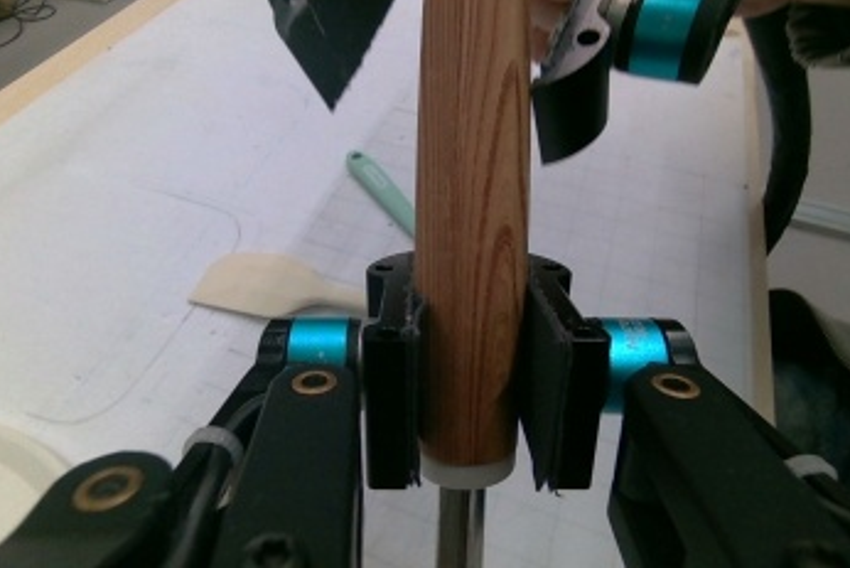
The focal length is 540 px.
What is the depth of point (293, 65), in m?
0.428
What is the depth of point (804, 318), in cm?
37.9
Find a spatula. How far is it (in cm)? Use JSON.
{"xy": [259, 284], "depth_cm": 28.5}
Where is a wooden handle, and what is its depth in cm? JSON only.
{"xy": [472, 148], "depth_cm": 8.4}
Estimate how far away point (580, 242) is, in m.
0.307
